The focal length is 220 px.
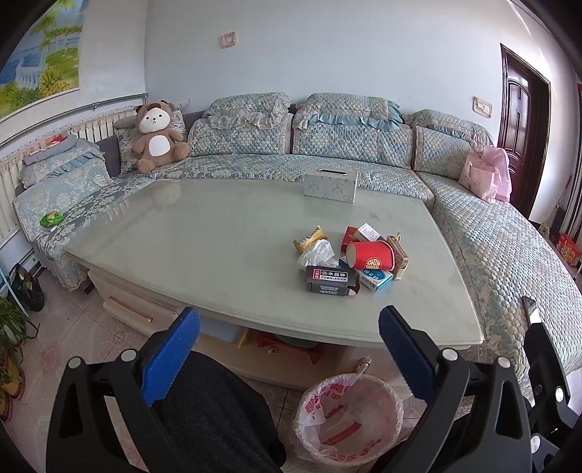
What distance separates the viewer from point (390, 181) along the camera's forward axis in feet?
3.789

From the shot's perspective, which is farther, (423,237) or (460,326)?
(423,237)

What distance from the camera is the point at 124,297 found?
2.155ft

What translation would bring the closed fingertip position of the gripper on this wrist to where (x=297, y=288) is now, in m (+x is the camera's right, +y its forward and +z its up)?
(0.017, 0.315, -0.053)

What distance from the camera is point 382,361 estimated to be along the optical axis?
1.512ft

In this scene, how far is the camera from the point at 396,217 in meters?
0.687

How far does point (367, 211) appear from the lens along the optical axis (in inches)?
28.38

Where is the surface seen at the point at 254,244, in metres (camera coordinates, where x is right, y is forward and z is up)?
(-0.086, 0.570, 0.002)

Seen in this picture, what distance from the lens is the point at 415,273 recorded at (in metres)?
0.468

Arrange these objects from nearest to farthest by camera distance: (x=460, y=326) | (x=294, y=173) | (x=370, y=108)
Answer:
1. (x=460, y=326)
2. (x=294, y=173)
3. (x=370, y=108)

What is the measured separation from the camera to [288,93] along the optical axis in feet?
5.490

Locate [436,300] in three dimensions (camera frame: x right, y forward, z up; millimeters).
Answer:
(319, 395, -120)

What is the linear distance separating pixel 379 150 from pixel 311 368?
4.834ft

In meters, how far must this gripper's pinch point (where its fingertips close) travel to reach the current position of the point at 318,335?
0.271

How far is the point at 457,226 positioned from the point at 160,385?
1070mm

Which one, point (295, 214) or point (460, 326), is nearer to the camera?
point (460, 326)

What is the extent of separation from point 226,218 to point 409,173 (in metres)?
1.304

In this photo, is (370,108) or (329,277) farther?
(370,108)

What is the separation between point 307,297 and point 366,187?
0.875 meters

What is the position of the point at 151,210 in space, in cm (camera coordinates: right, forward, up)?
(-55.2, 77.0, 13.9)

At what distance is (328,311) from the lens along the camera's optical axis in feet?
1.304

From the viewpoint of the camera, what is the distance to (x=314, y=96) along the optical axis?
5.028ft

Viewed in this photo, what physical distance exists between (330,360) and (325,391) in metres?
0.128

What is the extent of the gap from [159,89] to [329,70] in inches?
76.32

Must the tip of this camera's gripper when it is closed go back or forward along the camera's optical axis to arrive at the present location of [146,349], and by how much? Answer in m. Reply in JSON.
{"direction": "back", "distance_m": 0.058}

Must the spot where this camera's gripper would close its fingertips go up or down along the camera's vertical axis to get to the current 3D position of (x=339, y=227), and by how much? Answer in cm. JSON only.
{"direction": "up", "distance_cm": 8.6}

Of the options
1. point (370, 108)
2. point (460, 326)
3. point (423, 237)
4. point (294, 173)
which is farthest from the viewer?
point (370, 108)
